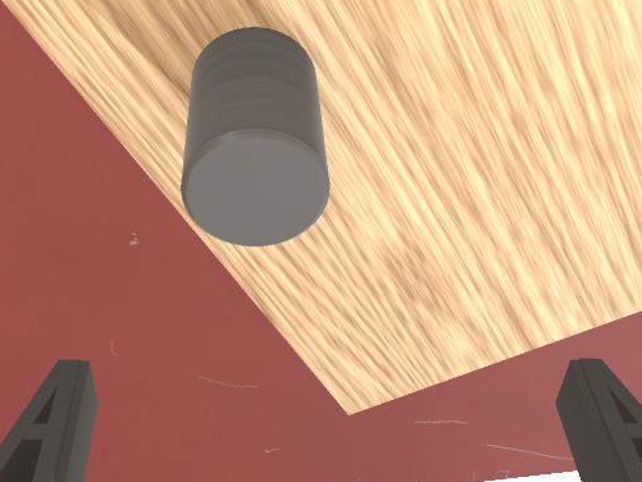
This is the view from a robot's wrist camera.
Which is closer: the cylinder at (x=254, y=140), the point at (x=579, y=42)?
The cylinder at (x=254, y=140).
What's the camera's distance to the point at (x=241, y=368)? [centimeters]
24.6 centimeters.
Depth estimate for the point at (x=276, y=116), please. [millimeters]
149 millimeters.
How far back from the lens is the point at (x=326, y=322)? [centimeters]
23.4 centimeters.
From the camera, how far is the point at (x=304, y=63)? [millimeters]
172 millimeters.
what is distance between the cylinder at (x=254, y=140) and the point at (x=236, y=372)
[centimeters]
11.7 centimeters.
